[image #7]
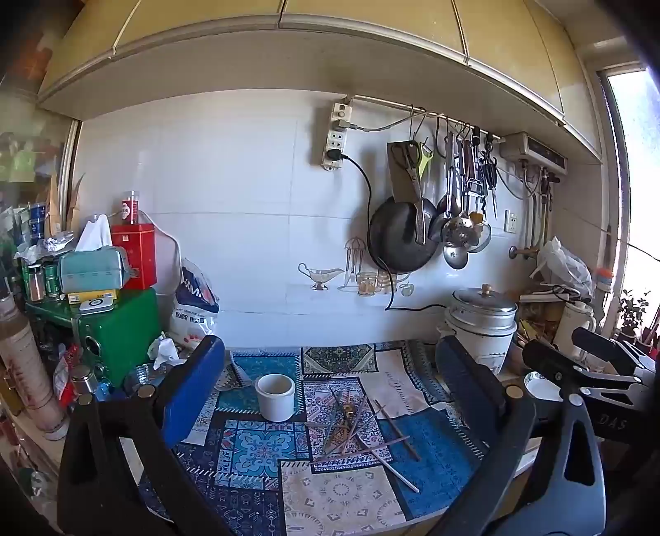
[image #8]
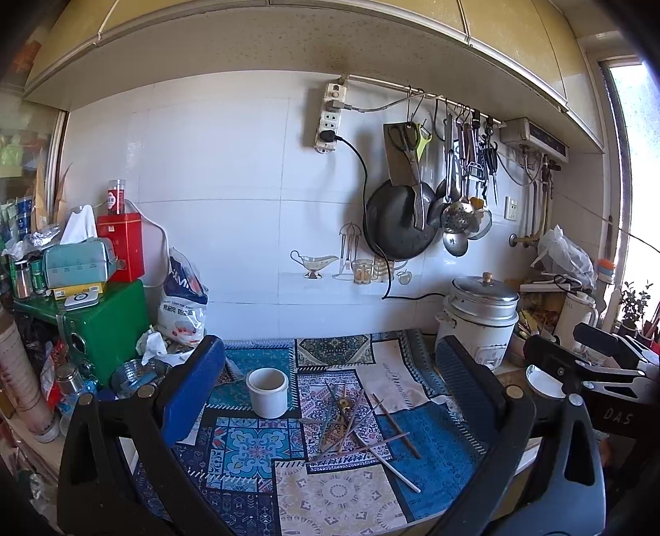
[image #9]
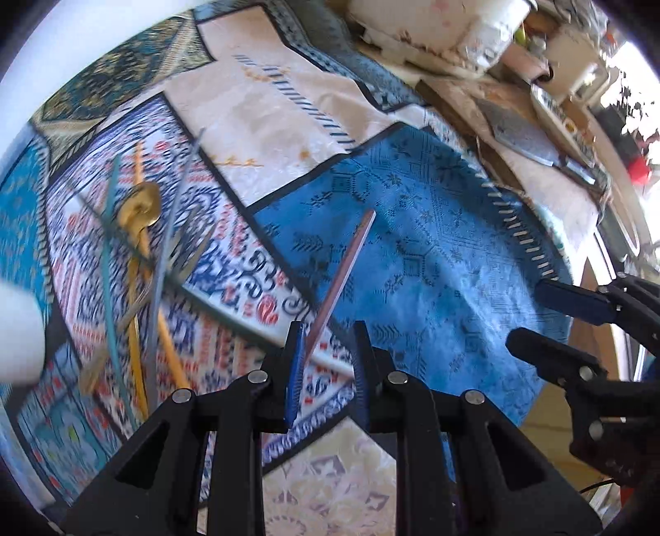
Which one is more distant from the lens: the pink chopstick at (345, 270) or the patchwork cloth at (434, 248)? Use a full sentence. Of the two, the pink chopstick at (345, 270) and the patchwork cloth at (434, 248), the farther is the patchwork cloth.
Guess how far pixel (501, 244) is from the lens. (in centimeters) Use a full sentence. The depth of pixel (501, 244) is 19.4 cm.
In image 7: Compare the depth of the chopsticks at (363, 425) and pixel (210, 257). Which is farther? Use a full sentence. Between the chopsticks at (363, 425) and pixel (210, 257), the greater distance from the camera belongs to pixel (210, 257).
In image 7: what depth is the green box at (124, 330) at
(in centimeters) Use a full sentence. The distance between the lens and the green box at (124, 330) is 45.6 cm.
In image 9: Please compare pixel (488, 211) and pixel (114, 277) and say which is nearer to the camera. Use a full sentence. Between pixel (488, 211) and pixel (114, 277), the one more in the foreground is pixel (114, 277).
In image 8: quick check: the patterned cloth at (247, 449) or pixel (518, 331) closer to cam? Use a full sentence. Of the patterned cloth at (247, 449) and pixel (518, 331), the camera is closer to the patterned cloth at (247, 449).
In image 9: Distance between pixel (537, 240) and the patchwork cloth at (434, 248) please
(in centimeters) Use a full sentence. The distance from pixel (537, 240) to the patchwork cloth at (434, 248) is 12.1 cm.
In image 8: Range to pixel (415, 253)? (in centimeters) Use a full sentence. The camera sees pixel (415, 253) at a depth of 70.4 cm.
